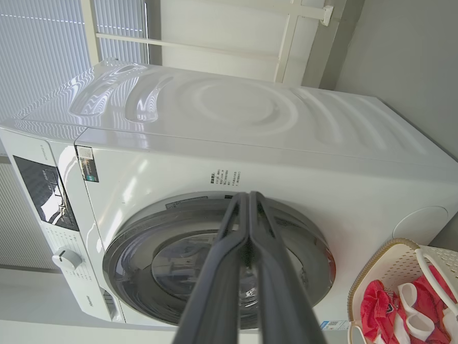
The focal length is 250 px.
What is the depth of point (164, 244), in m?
0.500
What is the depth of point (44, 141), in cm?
40.1
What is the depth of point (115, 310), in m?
0.675
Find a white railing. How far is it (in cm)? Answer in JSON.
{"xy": [292, 7], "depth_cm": 109.0}
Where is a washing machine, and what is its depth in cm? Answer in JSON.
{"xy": [136, 147], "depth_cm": 41.0}
